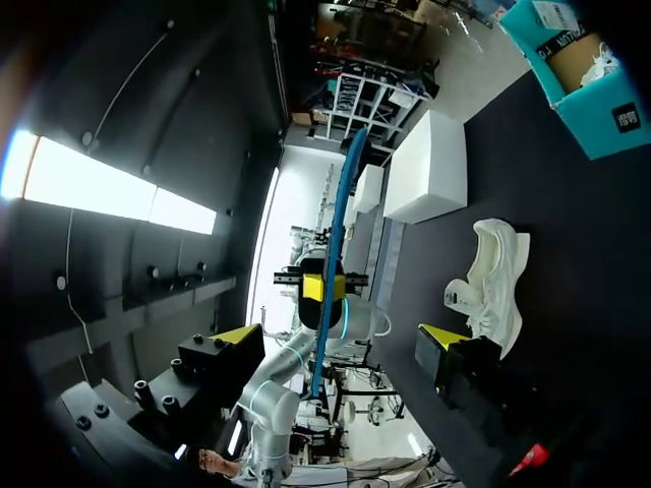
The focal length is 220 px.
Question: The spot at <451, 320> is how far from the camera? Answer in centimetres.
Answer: Roughly 51.0 centimetres.

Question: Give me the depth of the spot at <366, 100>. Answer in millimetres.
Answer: The depth is 3505 millimetres.

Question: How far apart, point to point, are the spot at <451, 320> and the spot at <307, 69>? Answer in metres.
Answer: About 3.754 metres.

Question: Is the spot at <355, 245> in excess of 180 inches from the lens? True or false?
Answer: false

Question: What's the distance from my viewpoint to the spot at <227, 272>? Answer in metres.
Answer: Roughly 4.676 metres.

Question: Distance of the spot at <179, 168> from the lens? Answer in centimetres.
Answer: Depth: 230.4 centimetres.

